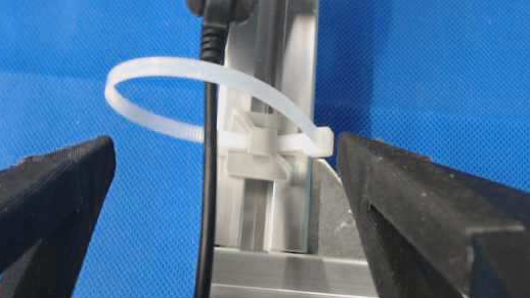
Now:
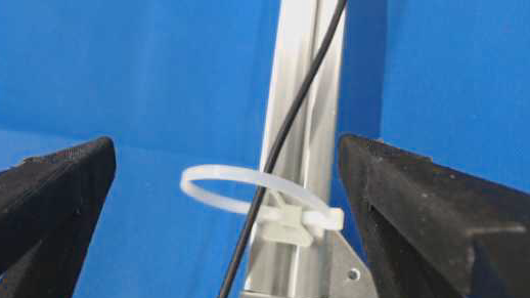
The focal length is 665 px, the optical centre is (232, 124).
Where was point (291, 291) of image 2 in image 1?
[267, 242]
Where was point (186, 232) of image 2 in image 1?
[129, 179]
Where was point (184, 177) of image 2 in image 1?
[110, 80]
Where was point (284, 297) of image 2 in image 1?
[260, 251]
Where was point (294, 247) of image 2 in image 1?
[269, 183]
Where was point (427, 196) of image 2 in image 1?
on the gripper
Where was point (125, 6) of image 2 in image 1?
out of view
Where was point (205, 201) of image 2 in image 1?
[145, 123]
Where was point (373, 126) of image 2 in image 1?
[363, 38]
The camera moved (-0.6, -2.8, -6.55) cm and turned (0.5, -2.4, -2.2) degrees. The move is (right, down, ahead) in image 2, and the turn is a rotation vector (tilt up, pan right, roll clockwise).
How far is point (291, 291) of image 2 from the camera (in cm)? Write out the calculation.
Match in image 1: (267, 242)
Lens distortion: small
Corrected for the turn = (267, 242) rotated by (-0.5, 2.4, 2.2) degrees = (290, 250)
Disparity in y = 250 - 291 = -41 px
Pixels from centre = 250 - 124 = 126 px
Depth = (focal length · move down - pixels from centre · move ahead) / disparity = (665 · (-2.8) - 126 · (-6.55)) / (-41) = (-1862 - (-825.3)) / (-41) = -1036.7 / (-41) = 25.3 cm
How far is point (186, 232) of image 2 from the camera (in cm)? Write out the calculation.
Match in image 1: (129, 179)
Lens distortion: small
Corrected for the turn = (129, 179) rotated by (-0.5, 2.4, 2.2) degrees = (155, 181)
Disparity in y = 181 - 232 = -51 px
Pixels from centre = 181 - 124 = 57 px
Depth = (focal length · move down - pixels from centre · move ahead) / disparity = (665 · (-2.8) - 57 · (-6.55)) / (-51) = (-1862 - (-373.35)) / (-51) = -1488.65 / (-51) = 29.2 cm
